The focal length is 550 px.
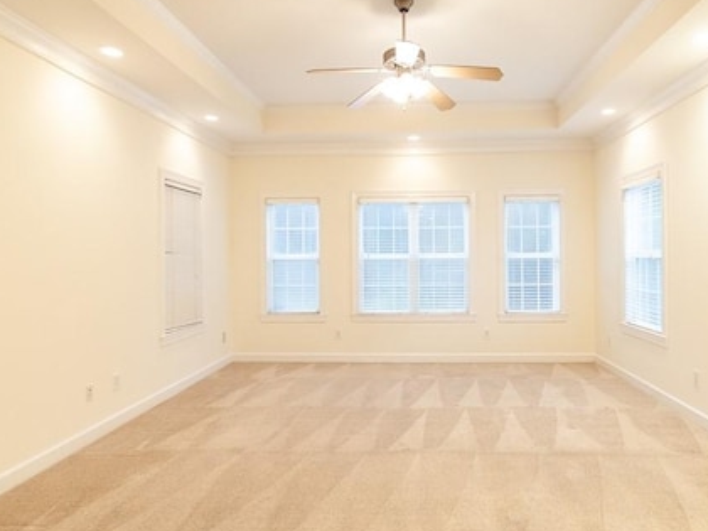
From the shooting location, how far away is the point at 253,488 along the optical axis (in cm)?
324

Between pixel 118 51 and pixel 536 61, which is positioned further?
pixel 536 61

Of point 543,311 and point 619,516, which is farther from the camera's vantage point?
point 543,311

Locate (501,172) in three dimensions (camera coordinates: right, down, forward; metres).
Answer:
(1.85, -1.16, 6.65)

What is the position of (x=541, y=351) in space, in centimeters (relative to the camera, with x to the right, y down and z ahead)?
(233, 106, 659)

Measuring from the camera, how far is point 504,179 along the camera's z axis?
6.64m

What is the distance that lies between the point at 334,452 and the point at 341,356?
3137 millimetres

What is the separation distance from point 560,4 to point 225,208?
4.56 metres

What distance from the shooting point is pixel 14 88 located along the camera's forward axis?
3.35m

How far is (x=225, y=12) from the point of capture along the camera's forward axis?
3.89 meters

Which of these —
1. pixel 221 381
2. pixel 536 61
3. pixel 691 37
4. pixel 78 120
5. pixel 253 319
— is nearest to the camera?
pixel 691 37

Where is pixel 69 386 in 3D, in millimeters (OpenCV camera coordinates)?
(-1918, 822, 3896)

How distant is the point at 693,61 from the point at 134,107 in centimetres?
440

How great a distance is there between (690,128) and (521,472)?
2.99m

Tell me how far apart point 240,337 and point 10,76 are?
4.33 meters

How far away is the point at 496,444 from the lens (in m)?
3.81

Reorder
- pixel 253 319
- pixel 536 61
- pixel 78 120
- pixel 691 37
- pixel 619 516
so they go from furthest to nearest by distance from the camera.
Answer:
pixel 253 319 → pixel 536 61 → pixel 78 120 → pixel 691 37 → pixel 619 516

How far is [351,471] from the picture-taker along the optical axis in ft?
11.3

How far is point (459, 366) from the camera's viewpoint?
6489 millimetres

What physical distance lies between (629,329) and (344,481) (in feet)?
12.0

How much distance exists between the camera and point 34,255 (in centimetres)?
356

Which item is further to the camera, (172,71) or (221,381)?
(221,381)

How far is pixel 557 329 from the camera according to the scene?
6576 mm
